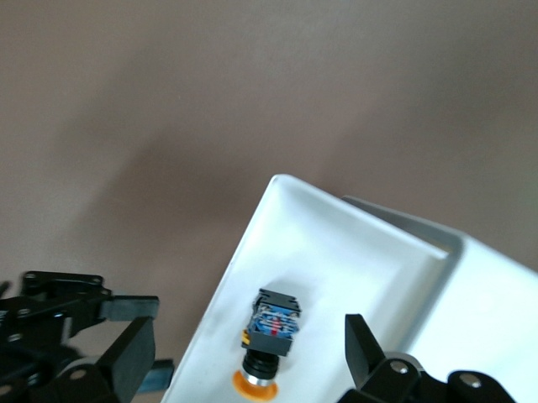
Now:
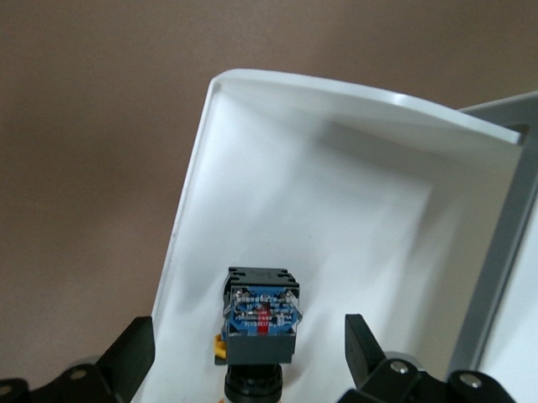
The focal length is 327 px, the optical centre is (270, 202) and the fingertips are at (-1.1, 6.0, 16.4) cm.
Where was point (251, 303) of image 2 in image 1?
[270, 315]
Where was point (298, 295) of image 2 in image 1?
[299, 317]
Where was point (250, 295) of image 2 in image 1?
[271, 310]
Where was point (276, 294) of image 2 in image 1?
[286, 313]
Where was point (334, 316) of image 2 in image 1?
[320, 333]
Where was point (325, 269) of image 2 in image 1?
[320, 302]
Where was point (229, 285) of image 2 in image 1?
[259, 302]
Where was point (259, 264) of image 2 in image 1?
[279, 290]
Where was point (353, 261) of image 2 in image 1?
[339, 300]
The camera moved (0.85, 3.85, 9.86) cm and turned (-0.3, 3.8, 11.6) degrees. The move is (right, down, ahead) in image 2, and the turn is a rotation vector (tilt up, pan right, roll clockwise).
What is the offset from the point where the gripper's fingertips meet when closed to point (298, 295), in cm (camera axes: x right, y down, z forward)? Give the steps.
In image 1: (299, 317)
Lens distortion: small
Without the rotation = (299, 317) rotated by (0.3, -3.8, -11.6) degrees = (300, 308)
Shift in y = 308 − 295 = 13 px
Pixels from centre = 308 − 202 = 106 px
Depth = (focal length × move down − pixels from centre × move ahead) / shift = (327 × 3.85 − 106 × 9.86) / 13 = (1258.95 − 1045.16) / 13 = 213.79 / 13 = 16.4 cm
Right of the camera = (x − centre x) × depth / focal length = (298 − 270) × 16.4 / 327 = 1.4 cm
Down from the camera = (y − centre y) × depth / focal length = (295 − 202) × 16.4 / 327 = 4.7 cm
From the fingertips = (right, down, depth) − fingertips = (1.4, 4.7, 16.4) − (-1.1, 6.0, 16.4) = (2.5, -1.3, 0.0) cm
Between the fingers? maybe
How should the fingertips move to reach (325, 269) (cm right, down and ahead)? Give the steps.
In image 1: (320, 302)
Lens distortion: small, but the point shifts too little to triangulate reliably
Estimated depth ≈ 19.4 cm
Right of the camera = (x − centre x) × depth / focal length = (325 − 270) × 19.4 / 327 = 3.3 cm
Down from the camera = (y − centre y) × depth / focal length = (269 − 202) × 19.4 / 327 = 4.0 cm
From the fingertips = (right, down, depth) − fingertips = (3.3, 4.0, 19.4) − (-1.1, 6.0, 16.4) = (4.4, -2.0, 3.0) cm
Between the fingers? no
